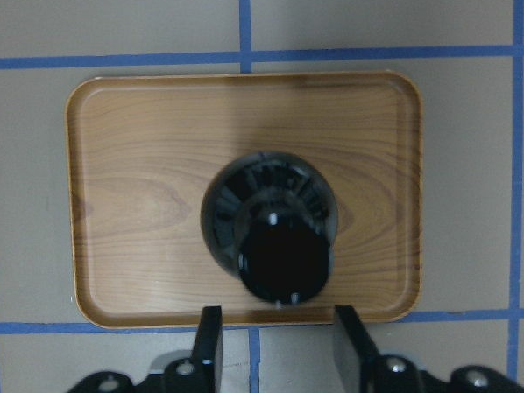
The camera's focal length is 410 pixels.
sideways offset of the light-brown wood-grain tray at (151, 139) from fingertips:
0.10 m left
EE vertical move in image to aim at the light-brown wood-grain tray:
up
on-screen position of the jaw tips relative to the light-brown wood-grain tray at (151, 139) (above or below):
below
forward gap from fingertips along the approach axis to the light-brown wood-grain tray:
0.21 m
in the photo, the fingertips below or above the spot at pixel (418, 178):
below
